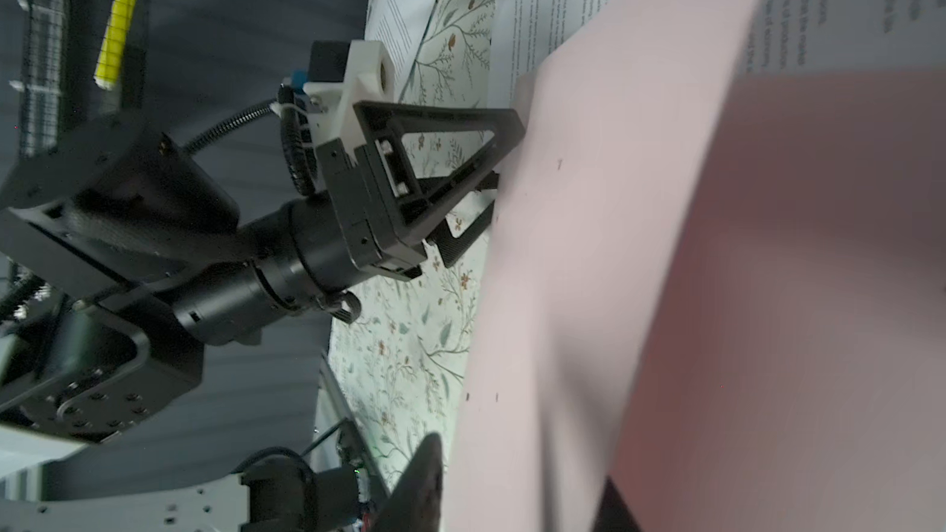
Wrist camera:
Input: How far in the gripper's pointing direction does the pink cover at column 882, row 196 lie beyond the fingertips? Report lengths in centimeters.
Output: approx. 6.4 cm
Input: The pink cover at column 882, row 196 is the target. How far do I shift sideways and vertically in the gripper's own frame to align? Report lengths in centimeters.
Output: right by 13.0 cm, then up by 3.3 cm
